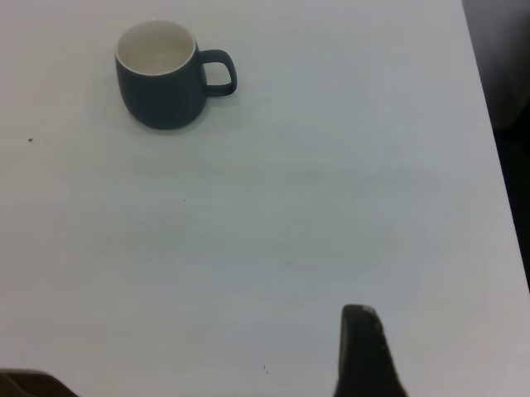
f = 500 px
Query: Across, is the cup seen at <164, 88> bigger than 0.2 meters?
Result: Nope.
